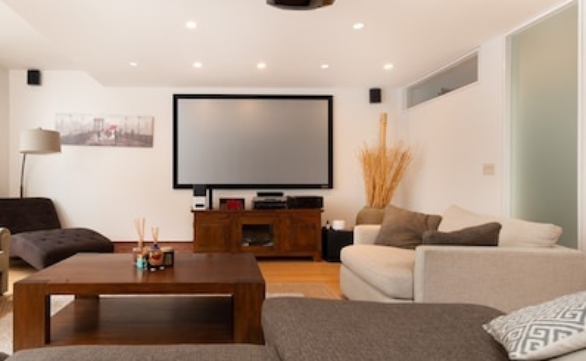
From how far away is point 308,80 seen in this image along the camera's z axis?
5.12 metres

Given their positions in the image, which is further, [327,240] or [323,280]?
[327,240]

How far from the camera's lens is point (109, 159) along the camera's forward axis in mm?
4921

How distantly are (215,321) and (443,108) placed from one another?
394 cm

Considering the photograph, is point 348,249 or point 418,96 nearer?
point 348,249

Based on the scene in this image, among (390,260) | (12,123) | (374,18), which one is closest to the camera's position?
(390,260)

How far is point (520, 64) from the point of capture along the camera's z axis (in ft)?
12.4

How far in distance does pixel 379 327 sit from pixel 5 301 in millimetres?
2951

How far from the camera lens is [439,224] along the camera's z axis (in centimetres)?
337

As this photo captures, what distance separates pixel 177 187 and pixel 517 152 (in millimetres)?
3932

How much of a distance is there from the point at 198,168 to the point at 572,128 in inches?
156

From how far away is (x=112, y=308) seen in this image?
2.04 m

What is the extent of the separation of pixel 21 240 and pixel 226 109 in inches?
120

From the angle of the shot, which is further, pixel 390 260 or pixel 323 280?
pixel 323 280

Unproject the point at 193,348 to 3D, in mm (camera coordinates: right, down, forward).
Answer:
(-309, 517, 1061)

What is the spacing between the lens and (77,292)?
1644mm

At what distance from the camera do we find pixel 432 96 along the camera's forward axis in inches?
203

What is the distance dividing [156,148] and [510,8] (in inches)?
163

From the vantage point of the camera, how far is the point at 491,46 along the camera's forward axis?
4078 mm

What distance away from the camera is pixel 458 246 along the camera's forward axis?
2.46 metres

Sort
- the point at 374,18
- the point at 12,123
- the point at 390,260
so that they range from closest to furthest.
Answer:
the point at 390,260
the point at 374,18
the point at 12,123

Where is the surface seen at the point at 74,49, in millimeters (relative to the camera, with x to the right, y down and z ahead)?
(-2266, -1350, 3571)

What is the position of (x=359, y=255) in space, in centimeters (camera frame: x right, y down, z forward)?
(49, 59, 295)
